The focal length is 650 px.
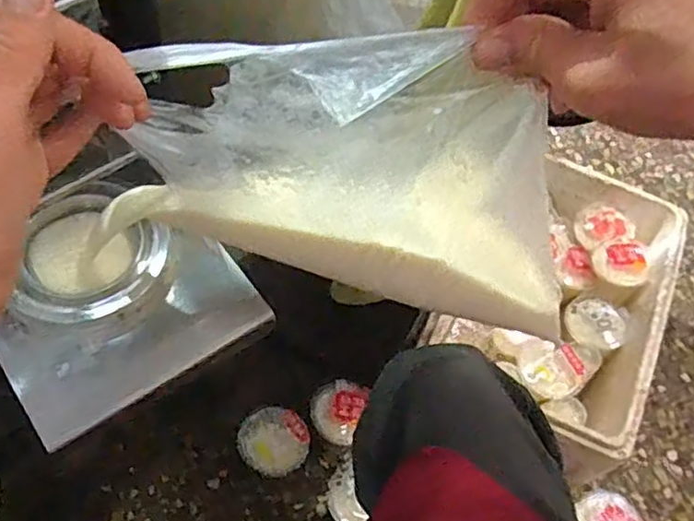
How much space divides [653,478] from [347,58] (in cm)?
94.2

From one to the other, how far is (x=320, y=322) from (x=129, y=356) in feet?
2.107

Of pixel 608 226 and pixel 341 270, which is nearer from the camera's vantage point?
pixel 341 270

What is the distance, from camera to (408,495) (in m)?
0.503

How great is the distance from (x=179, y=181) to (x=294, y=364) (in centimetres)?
69.0

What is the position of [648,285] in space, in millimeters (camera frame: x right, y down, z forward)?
(436, 39, 991)

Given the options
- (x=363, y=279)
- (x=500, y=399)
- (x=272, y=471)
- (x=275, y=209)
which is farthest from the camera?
(x=272, y=471)

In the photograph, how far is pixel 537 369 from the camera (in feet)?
3.047

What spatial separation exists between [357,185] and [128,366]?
20.6cm

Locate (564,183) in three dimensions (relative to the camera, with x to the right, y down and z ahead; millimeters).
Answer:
(343, -120, 1084)

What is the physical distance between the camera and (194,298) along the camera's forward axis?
18.81 inches

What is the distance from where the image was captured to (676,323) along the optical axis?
1178 millimetres

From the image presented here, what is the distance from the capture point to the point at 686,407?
1098 millimetres

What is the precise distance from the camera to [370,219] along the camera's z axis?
0.402m

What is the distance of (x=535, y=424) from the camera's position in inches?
22.17

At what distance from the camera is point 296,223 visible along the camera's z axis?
41.2cm

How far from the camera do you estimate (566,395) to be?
915 millimetres

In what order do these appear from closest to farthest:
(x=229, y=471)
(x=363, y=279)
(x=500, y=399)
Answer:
(x=363, y=279), (x=500, y=399), (x=229, y=471)

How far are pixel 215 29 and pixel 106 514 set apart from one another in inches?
25.50

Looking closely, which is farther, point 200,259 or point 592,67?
point 200,259

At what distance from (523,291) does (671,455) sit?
806 mm

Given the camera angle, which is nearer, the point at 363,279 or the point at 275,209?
the point at 275,209

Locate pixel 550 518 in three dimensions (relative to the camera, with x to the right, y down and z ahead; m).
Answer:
(0.152, 0.195, 0.494)
